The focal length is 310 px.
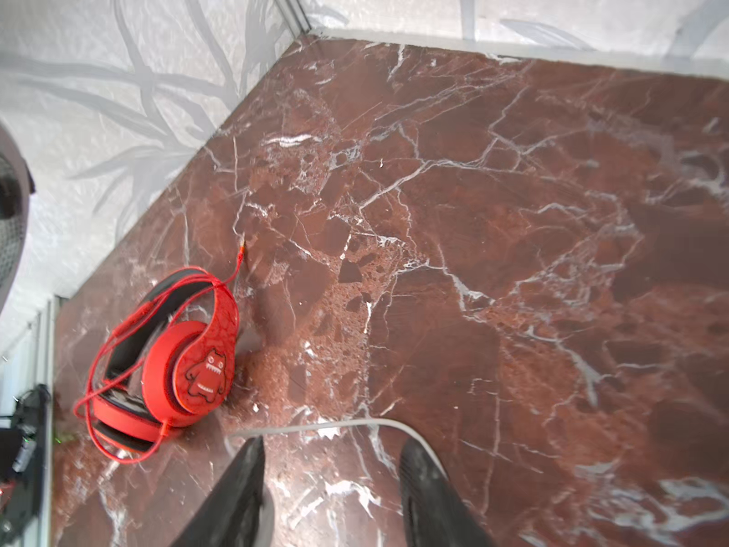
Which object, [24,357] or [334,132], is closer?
[334,132]

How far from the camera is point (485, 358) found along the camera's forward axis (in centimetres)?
22.7

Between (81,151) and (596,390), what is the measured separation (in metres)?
0.760

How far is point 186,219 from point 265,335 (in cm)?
28.7

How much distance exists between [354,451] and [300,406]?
6.0 cm

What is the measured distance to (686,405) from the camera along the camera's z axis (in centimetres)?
18.3

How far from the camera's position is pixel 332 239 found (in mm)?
329

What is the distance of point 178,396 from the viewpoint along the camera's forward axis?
23.2cm

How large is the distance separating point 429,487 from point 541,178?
0.261m

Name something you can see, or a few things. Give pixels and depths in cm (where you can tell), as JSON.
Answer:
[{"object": "red headphones", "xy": [185, 370], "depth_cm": 23.8}, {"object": "cable", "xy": [330, 424]}]

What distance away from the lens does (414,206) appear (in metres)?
0.305

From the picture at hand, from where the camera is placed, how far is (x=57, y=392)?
1.374 feet

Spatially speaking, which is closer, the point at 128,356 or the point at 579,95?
the point at 579,95

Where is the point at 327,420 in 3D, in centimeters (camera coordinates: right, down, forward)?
(-3.2, 11.2, 24.9)

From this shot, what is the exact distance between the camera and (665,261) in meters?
0.214

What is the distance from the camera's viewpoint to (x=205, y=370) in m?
0.251

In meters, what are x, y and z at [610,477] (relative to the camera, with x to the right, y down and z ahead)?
(0.129, 0.101, 0.180)

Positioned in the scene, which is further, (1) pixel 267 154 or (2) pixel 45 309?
(2) pixel 45 309
